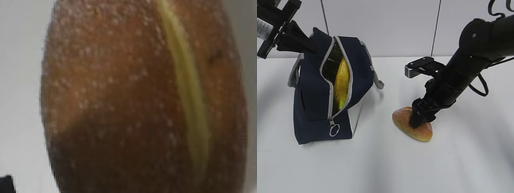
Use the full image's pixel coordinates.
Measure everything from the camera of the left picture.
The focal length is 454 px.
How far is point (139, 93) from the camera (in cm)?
11.9
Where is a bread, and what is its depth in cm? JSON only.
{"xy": [144, 94], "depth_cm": 11.9}
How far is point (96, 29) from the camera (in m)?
0.12
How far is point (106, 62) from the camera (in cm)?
12.0
